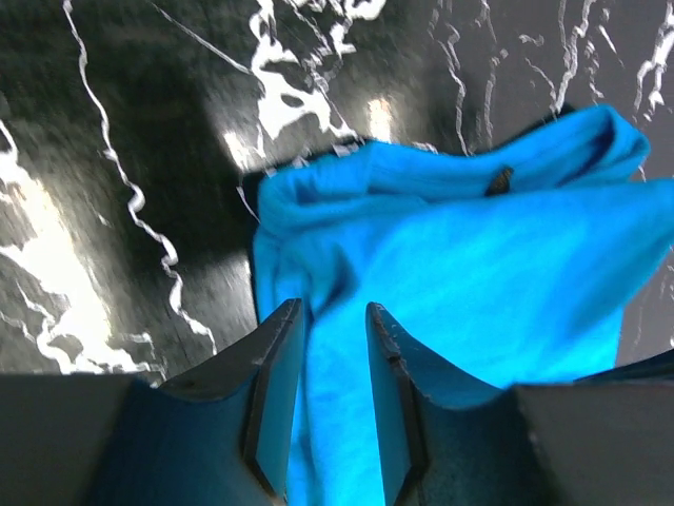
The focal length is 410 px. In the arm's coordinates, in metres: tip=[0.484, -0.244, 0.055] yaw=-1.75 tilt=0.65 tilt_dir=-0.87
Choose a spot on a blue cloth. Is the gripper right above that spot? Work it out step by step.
Blue cloth: at (513, 284)
Where the gripper would land: (314, 291)
Offset right in the image ≈ 0.105 m
Offset up in the image ≈ -0.014 m
Image right, in the arm's axes = (cos(yaw), sin(yaw)) = (cos(-1.75), sin(-1.75)) = (-0.178, -0.984)
Image up, in the arm's axes = (-sin(yaw), cos(yaw)) = (0.984, -0.178)
Move = offset right × image right + offset up × image up = 0.105 × (-0.178, -0.984) + (-0.014) × (0.984, -0.178) = (-0.032, -0.101) m
New position = tip + move = (0.484, -0.244) + (-0.032, -0.101) = (0.452, -0.345) m
Distance to move = √((-0.032)² + (-0.101)²) = 0.106 m
Lined up (within 0.02 m)? 0.106 ≥ 0.02, so no
